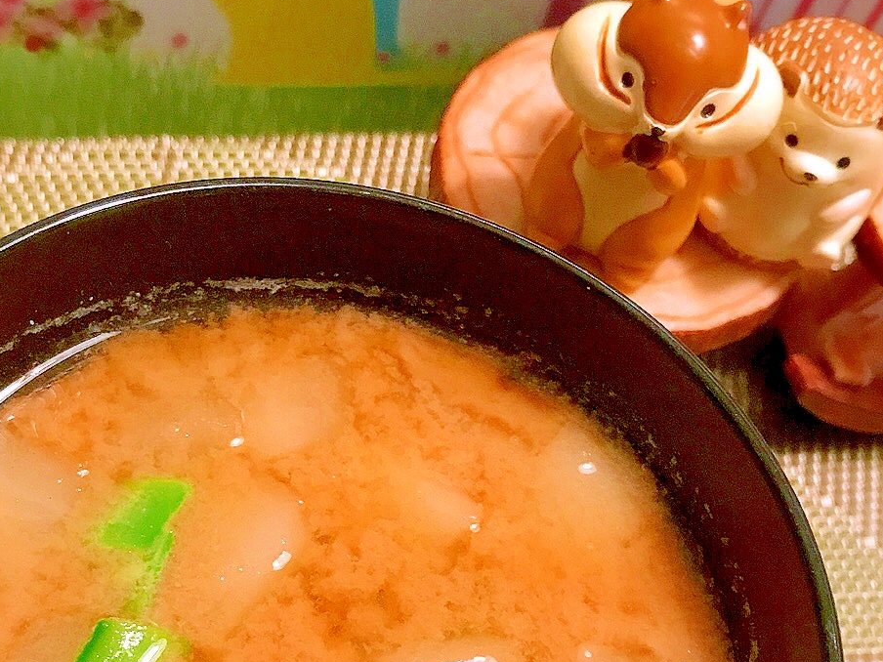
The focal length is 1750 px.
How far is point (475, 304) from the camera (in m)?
0.222
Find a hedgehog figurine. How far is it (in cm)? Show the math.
Position in the image: (818, 147)
Endpoints: (762, 261), (871, 33)
Span in pixels = √((871 − 762)² + (261 − 33)²) = 253 px
Real span ≈ 3.2 cm
Depth = focal length × real span ÷ span in pixels = 1750 × 3.2 ÷ 253 = 22.1 cm
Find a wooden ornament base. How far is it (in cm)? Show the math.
Position in the image: (509, 159)
Endpoints: (454, 94), (752, 330)
Span in pixels = √((752 − 454)² + (330 − 94)²) = 380 px
Real span ≈ 5.5 cm
Depth = focal length × real span ÷ span in pixels = 1750 × 5.5 ÷ 380 = 25.3 cm
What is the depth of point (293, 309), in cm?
22.9
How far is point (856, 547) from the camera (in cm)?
25.1
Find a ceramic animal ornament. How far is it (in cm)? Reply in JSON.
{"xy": [648, 122], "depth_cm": 21.3}
